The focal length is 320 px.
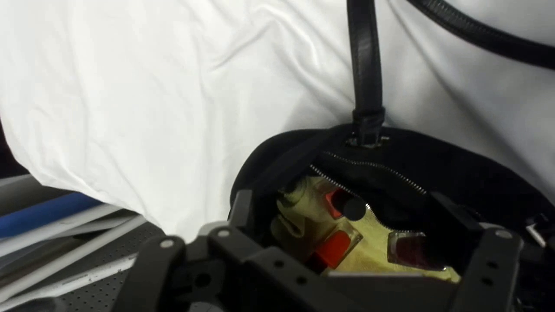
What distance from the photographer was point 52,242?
40.17 inches

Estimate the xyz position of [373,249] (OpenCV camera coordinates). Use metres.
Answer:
(0.088, 0.086, 0.297)

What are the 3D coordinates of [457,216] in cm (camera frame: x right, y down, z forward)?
(7.3, 2.4, 13.1)

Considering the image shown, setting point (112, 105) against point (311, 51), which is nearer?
point (311, 51)

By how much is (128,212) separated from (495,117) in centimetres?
107.3

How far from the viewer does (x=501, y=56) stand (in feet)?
0.782

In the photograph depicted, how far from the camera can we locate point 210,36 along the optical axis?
13.07 inches

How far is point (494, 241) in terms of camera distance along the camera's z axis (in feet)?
0.363

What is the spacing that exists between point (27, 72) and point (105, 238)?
0.608 m

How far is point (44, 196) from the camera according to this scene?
3.486ft

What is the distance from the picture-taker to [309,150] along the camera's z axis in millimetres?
207

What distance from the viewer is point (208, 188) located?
1.324ft

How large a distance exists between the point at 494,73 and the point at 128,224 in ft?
3.312

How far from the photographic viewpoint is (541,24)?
0.734ft

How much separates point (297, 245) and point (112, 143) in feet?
1.012

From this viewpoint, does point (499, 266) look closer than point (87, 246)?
Yes

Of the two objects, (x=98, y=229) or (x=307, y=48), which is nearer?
(x=307, y=48)

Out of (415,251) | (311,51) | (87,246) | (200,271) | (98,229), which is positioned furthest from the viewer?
(98,229)

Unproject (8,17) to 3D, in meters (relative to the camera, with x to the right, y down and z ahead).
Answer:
(-0.382, -0.199, 0.450)

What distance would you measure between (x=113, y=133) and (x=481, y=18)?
1.444 ft

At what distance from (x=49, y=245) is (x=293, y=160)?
1.127 metres

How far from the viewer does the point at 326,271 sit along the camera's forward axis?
30.9 cm

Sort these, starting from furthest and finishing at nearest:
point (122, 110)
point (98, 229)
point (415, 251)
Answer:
point (98, 229) → point (122, 110) → point (415, 251)
